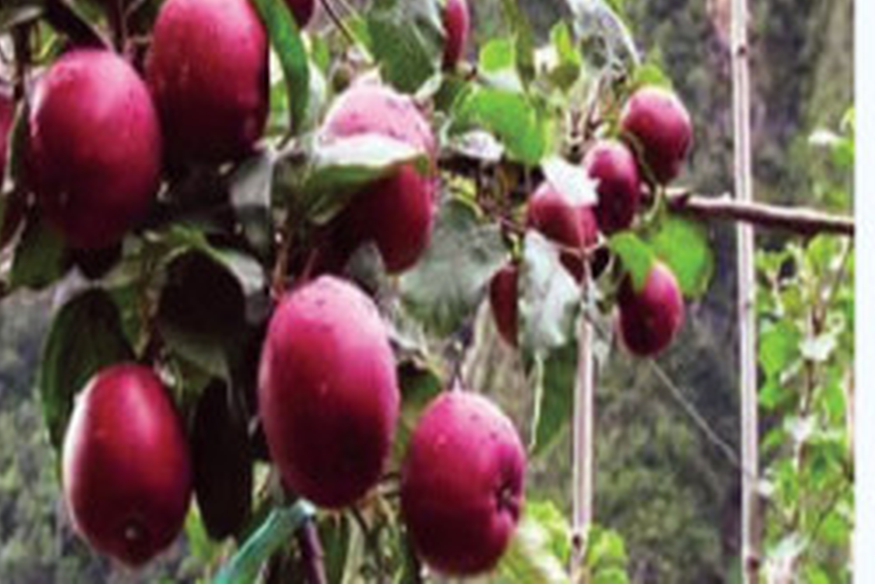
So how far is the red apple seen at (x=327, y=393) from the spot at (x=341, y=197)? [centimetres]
The distance is about 8.5 centimetres.
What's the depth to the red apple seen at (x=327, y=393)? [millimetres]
I'd estimate 1223 millimetres.
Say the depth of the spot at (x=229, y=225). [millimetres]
About 1269 millimetres.
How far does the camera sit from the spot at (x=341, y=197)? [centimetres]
It's about 127.1 centimetres away.
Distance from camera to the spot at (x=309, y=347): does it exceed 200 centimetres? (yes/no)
no
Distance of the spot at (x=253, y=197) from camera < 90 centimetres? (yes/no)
no
